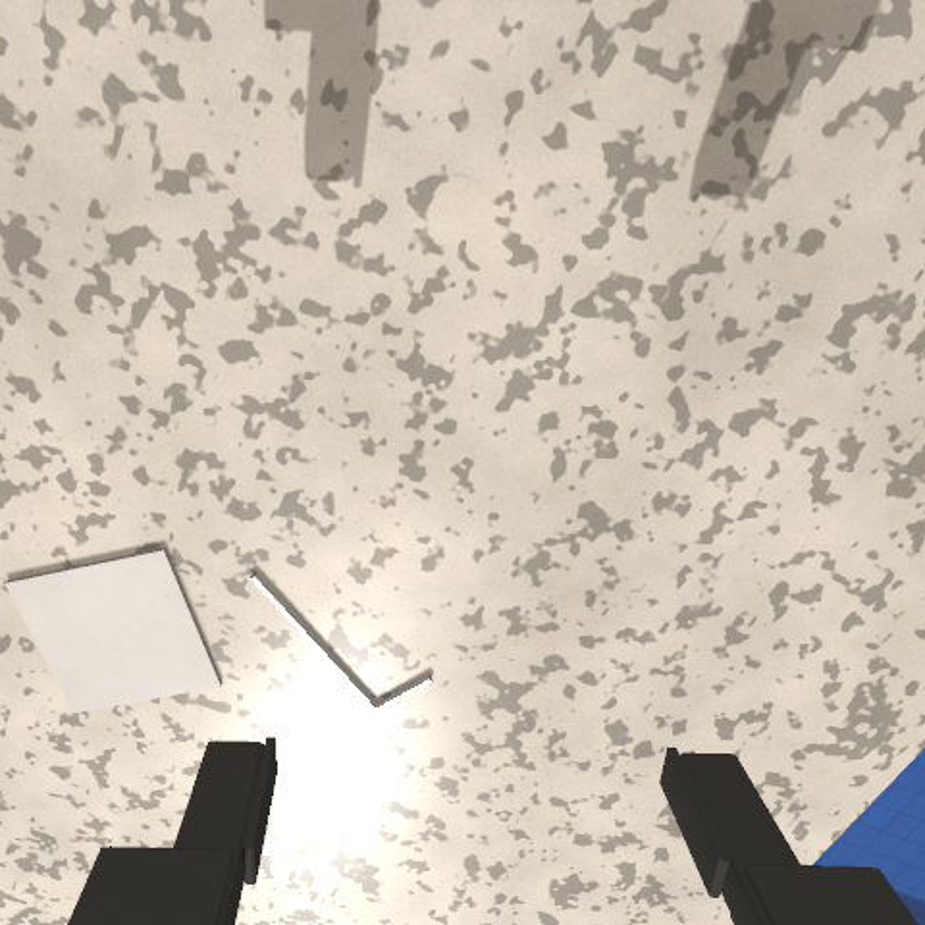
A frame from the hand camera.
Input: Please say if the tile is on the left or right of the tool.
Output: Left.
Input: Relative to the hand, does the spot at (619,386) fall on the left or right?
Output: Right.
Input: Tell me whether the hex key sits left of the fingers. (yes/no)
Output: Yes.
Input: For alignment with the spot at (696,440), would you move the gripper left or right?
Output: Right.
